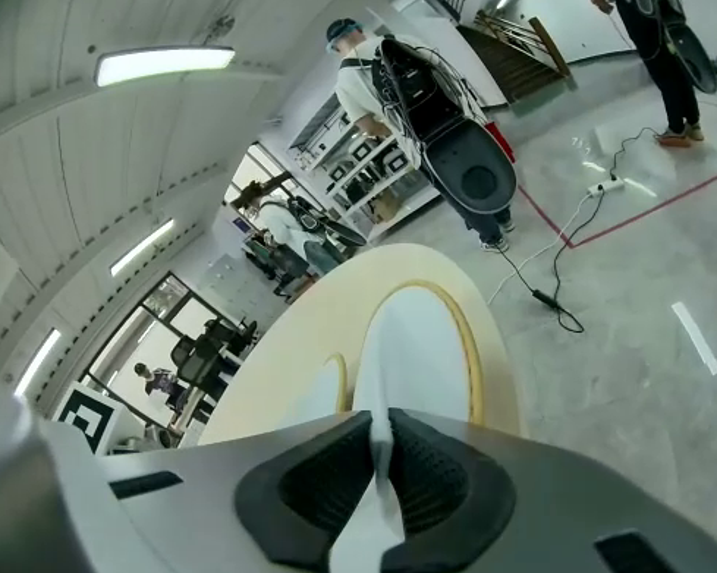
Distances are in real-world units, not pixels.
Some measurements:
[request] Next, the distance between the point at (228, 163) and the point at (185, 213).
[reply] The distance of the point at (228, 163) from the point at (185, 213) is about 124.4 cm.
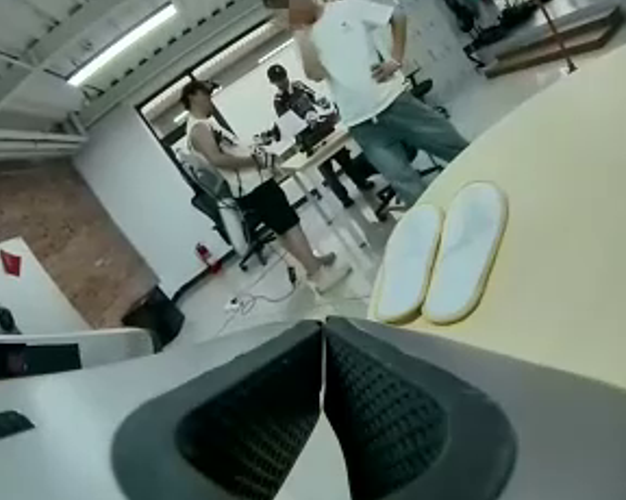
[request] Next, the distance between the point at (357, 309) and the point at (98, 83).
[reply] The distance of the point at (357, 309) from the point at (98, 83) is about 405.1 cm.
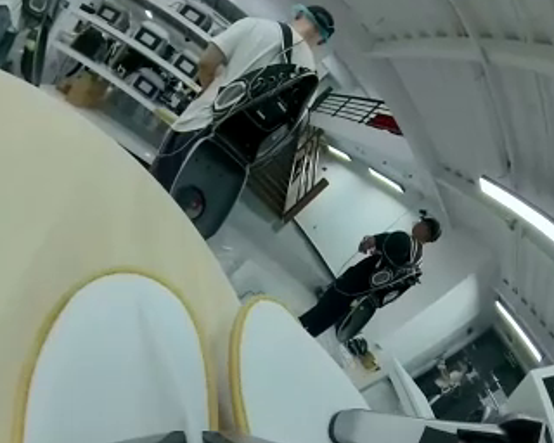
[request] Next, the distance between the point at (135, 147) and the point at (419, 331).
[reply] The distance of the point at (135, 147) from the point at (419, 331) is about 499.0 cm.
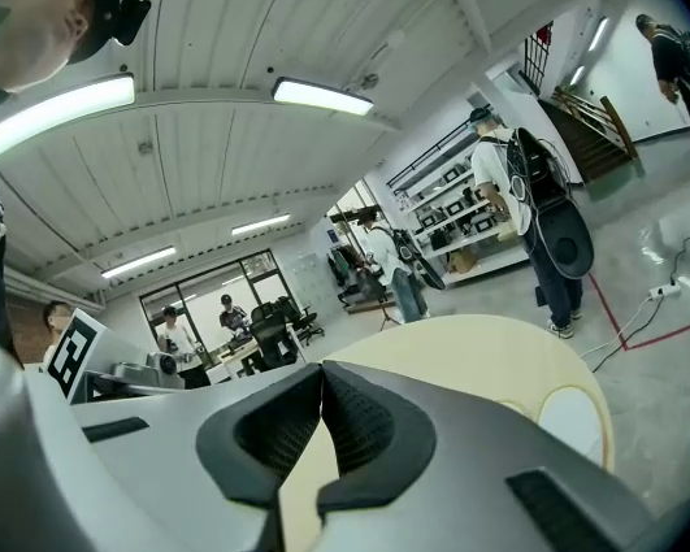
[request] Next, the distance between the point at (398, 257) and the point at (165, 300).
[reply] The distance of the point at (398, 257) from the point at (165, 300) is about 475.7 cm.
